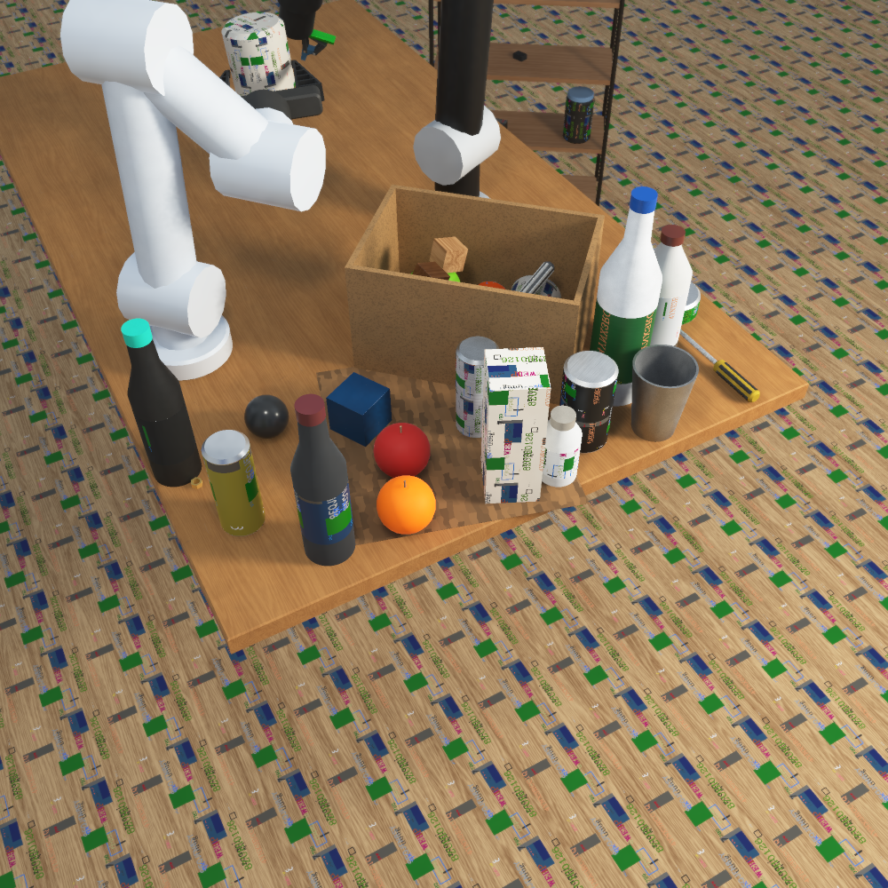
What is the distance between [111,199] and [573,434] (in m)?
0.961

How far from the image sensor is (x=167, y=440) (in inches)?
45.80

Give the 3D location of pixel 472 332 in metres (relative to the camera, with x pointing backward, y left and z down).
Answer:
(-1.269, -0.037, -0.143)

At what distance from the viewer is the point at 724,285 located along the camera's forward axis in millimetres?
3006

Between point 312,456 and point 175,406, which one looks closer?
point 312,456

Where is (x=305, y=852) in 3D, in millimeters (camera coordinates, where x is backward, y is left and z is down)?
(-1836, 257, 759)

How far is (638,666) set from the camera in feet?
6.894

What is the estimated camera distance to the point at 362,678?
2085 millimetres

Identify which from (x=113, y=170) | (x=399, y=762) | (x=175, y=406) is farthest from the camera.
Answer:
(x=399, y=762)

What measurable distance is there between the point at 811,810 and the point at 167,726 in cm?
127.8

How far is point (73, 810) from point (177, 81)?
1423 mm

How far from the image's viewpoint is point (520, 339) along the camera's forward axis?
1256 mm

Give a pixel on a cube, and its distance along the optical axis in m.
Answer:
(448, 254), 1.320 m

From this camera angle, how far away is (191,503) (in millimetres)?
1203

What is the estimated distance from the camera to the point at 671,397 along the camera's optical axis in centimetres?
119.9

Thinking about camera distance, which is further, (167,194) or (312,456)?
(167,194)

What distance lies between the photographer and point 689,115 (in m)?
3.723

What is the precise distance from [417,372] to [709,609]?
1157 mm
